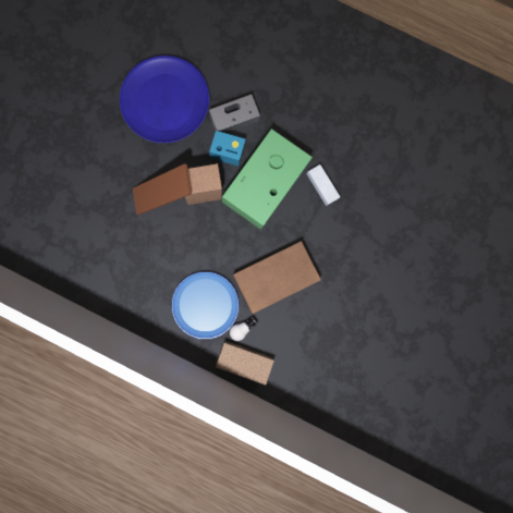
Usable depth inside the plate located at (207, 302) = 14 millimetres
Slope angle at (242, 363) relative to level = 0°
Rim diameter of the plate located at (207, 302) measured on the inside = 168 millimetres
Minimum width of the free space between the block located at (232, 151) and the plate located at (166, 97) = 50 millimetres
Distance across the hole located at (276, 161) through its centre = 38 millimetres
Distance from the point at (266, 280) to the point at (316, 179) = 296 millimetres
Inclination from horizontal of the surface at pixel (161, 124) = 1°
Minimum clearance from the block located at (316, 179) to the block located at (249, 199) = 13 millimetres
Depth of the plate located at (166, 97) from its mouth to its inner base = 18 millimetres
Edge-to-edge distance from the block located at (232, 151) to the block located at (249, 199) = 21 millimetres
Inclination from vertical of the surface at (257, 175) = 90°
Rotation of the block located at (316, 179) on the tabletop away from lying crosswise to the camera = 59°
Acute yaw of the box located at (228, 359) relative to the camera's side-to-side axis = 19°
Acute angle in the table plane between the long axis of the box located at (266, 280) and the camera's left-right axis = 26°
